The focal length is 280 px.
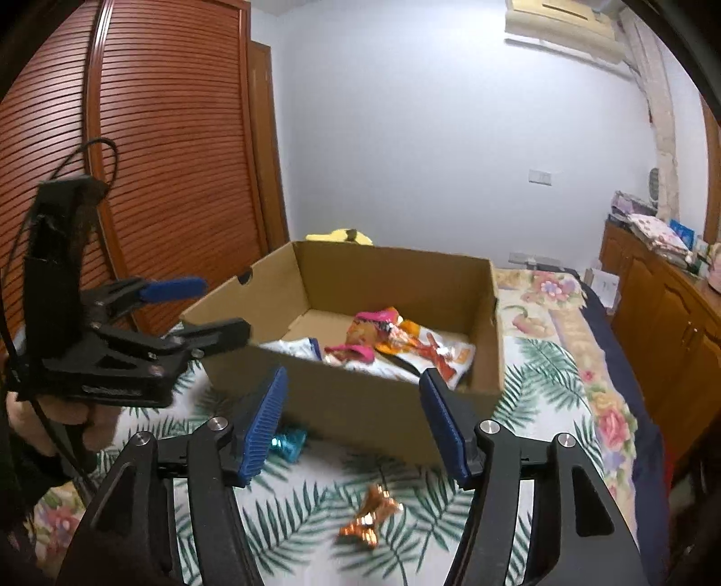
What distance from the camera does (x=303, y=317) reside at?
461 mm

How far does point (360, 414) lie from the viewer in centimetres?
20.7

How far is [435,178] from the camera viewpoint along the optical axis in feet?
5.603

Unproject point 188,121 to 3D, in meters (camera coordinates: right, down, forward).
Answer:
(-0.573, -0.615, 0.690)

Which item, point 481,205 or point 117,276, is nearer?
point 117,276

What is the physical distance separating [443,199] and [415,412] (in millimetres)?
1850

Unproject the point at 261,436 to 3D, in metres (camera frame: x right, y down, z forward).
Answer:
(-0.029, 0.044, 0.078)

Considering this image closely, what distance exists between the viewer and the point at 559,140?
1221mm

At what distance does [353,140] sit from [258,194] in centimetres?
102.4

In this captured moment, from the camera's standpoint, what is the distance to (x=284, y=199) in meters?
2.191

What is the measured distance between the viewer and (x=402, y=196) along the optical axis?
1860 millimetres

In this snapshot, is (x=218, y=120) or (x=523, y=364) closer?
(x=523, y=364)

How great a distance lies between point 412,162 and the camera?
170.7cm

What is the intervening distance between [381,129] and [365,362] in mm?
1837

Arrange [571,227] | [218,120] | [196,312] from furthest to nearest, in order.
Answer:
[571,227] > [218,120] > [196,312]

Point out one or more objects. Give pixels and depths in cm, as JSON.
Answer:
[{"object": "leaf-print cloth", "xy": [532, 406], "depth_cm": 26.1}]

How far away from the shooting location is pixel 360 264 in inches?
15.93

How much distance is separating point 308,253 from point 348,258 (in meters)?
0.069
